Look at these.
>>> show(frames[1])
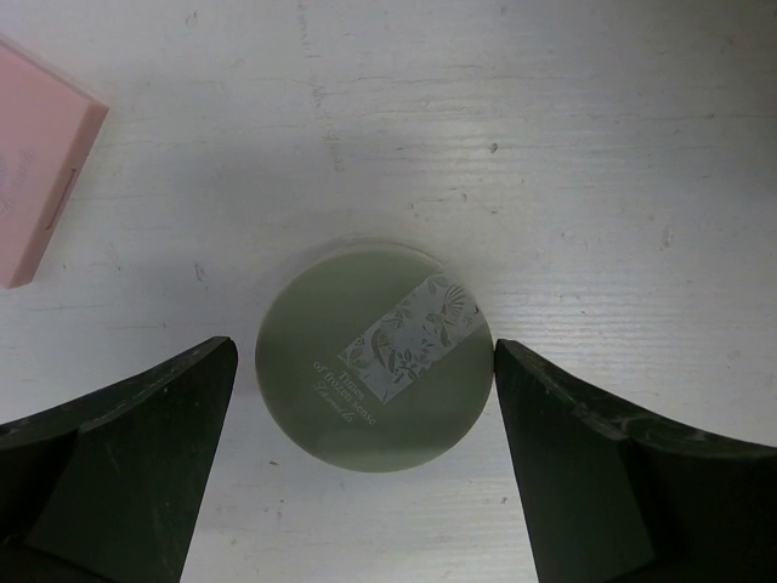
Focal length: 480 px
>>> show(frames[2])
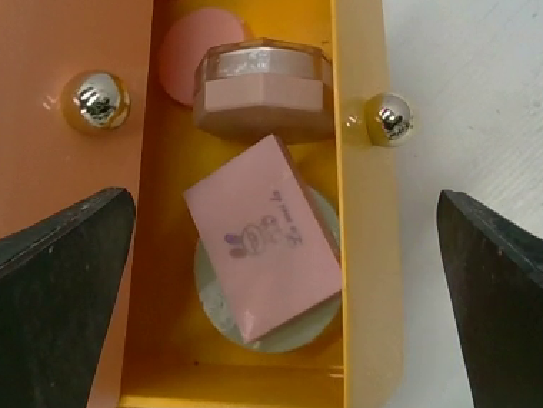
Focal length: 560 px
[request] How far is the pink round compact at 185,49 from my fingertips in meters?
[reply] Approximately 0.176 meters.
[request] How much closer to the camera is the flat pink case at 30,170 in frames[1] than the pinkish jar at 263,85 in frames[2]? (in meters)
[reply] 0.068 meters.
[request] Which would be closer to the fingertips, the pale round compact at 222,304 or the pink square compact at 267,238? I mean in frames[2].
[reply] The pink square compact.
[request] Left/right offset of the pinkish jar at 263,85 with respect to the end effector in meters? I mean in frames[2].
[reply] Left 0.011 meters.
